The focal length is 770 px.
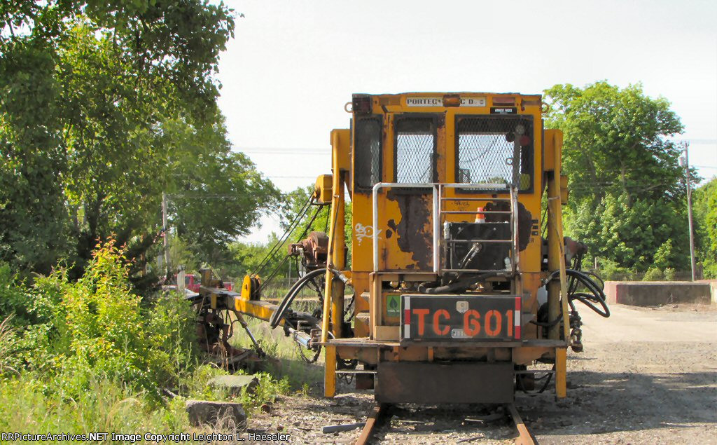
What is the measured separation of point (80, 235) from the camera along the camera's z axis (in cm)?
1236

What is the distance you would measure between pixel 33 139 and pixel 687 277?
4905 centimetres

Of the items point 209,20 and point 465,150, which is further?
point 209,20

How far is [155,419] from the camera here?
7293mm

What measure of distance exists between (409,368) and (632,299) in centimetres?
2792

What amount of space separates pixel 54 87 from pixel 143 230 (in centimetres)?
369

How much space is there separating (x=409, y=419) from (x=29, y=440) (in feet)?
13.2

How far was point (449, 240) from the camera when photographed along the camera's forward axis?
25.6 feet

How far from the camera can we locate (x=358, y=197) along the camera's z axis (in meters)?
8.75

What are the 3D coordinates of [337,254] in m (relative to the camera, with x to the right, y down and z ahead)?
(-0.24, 0.38, 8.99)

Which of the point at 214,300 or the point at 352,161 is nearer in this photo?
the point at 352,161

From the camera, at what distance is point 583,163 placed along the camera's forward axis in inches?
2247

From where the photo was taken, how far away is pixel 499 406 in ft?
29.2

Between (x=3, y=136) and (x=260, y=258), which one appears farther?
(x=260, y=258)

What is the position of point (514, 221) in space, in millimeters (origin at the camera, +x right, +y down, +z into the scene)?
(1583, -7, 7805)

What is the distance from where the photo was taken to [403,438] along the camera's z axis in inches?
296

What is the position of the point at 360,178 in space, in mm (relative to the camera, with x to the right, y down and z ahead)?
(28, -504, 8781)

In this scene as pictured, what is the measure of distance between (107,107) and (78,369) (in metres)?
6.42

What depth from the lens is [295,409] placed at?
9.24 metres

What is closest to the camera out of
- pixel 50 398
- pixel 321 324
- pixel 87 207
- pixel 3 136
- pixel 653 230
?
pixel 50 398

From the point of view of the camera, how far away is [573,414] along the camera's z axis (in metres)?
8.77

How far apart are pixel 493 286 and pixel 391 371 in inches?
60.5

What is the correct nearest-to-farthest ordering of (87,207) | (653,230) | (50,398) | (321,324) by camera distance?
(50,398) < (321,324) < (87,207) < (653,230)
